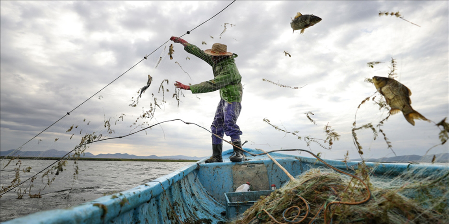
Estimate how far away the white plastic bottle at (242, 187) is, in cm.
369.5
